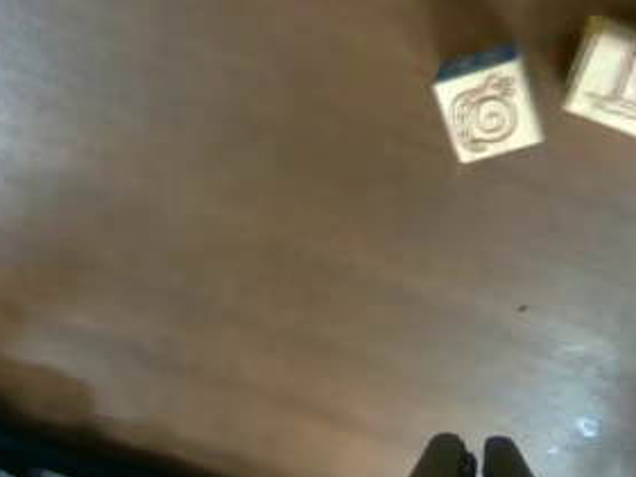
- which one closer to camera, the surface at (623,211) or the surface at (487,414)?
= surface at (623,211)
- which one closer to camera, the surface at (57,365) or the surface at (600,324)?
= surface at (600,324)
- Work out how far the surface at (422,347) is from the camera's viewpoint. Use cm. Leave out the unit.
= 33.0
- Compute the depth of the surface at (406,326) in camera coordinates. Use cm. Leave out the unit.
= 32.7
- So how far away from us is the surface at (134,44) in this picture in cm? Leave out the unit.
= 29.5
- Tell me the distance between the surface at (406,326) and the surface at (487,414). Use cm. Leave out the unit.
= 6.1
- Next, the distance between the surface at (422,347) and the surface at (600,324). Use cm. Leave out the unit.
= 8.0
